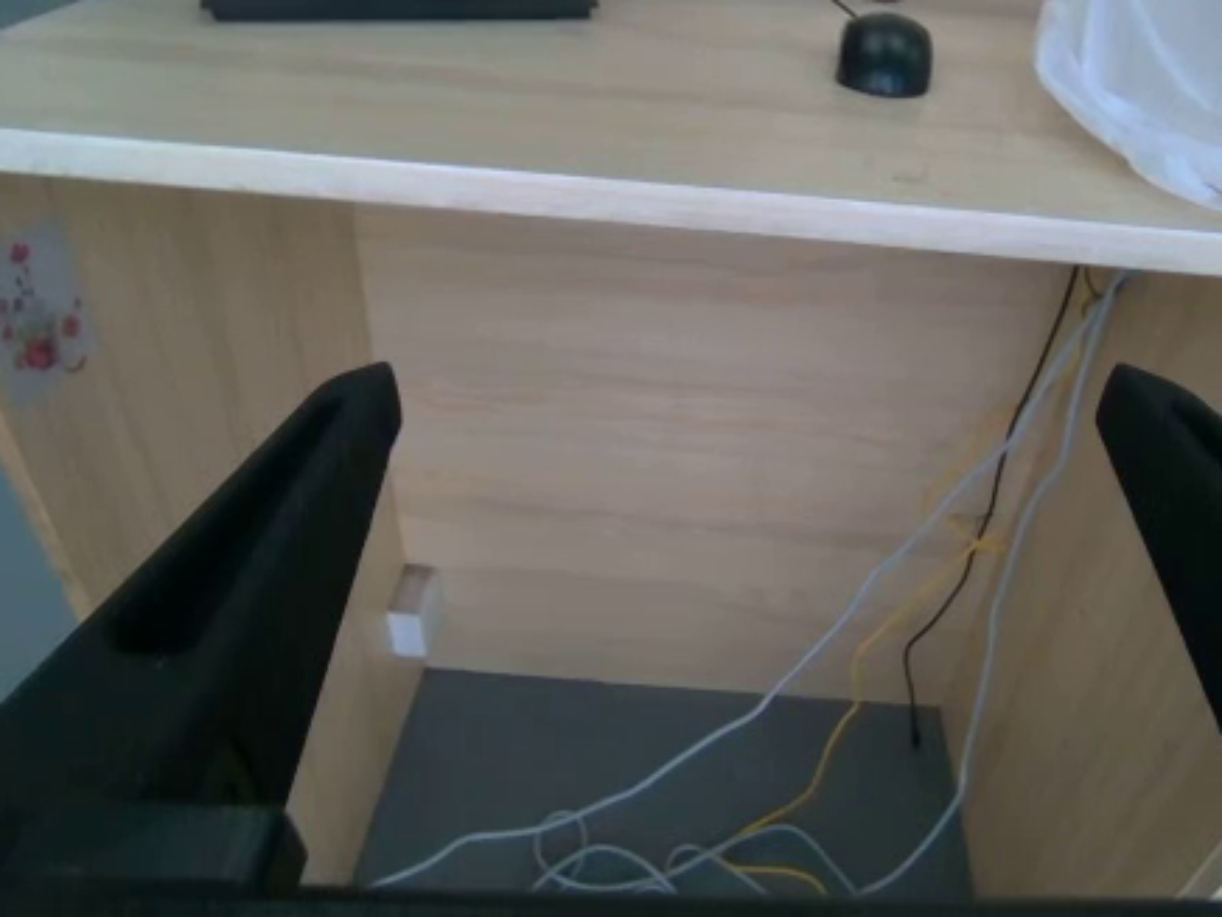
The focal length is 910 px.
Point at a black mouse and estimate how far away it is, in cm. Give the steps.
Pixel: (881, 54)
Edge pixels: (839, 54), (931, 54)
Apparent size = 931 - 839 = 92 px
Actual size ~ 5.1 cm
Distance = focal length * actual size / apparent size = 910 * 5.1 / 92 = 50.4 cm
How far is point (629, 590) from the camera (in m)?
1.246
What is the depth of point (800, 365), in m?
0.995
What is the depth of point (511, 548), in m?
1.207
